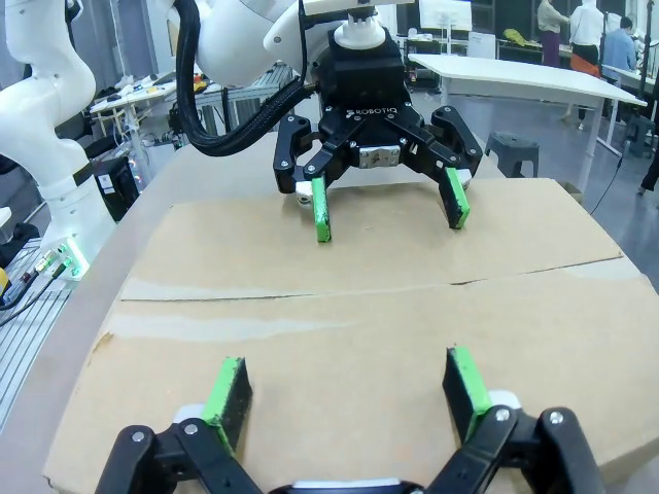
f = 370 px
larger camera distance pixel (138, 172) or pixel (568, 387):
pixel (138, 172)
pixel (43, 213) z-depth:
2590mm
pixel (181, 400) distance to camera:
141mm
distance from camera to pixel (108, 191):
1664mm
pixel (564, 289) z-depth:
189mm
